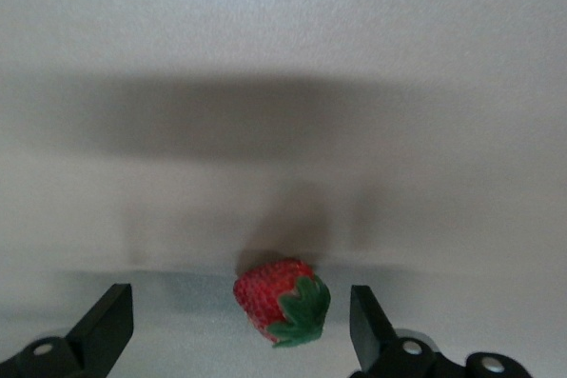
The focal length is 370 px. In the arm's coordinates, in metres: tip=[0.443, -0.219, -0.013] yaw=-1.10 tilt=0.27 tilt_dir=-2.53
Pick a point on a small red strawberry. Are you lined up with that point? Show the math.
Small red strawberry: pixel (284, 299)
Going straight down, the gripper lands at: (242, 293)
Error right in the image ~ 0.017 m
Error up in the image ~ 0.018 m
Image right, in the arm's axes = (cos(yaw), sin(yaw)) = (cos(-1.10), sin(-1.10)) = (0.454, -0.891)
Image up, in the arm's axes = (-sin(yaw), cos(yaw)) = (0.891, 0.454)
Move = error right * image right + error up * image up = 0.017 * (0.454, -0.891) + 0.018 * (0.891, 0.454) = (0.024, -0.007) m
Target = tip + move = (0.443, -0.219) + (0.024, -0.007) = (0.467, -0.226) m
Length of the move = sqrt(0.024**2 + (-0.007)**2) = 0.025 m
Lined up (within 0.02 m)? 0.025 >= 0.02, so no
